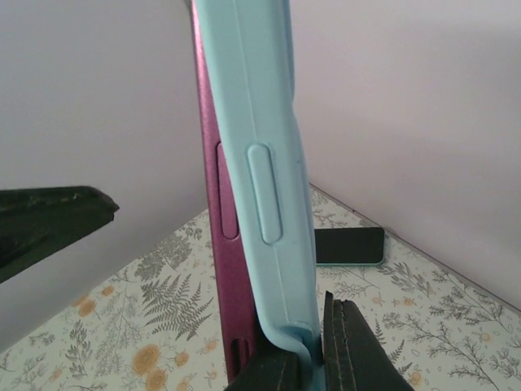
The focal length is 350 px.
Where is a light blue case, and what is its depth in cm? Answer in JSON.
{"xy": [245, 24], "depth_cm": 4.9}
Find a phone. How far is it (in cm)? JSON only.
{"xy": [348, 246], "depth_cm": 53.8}
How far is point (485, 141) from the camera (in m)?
0.31
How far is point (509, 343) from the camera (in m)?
0.39
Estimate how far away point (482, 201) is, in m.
0.36
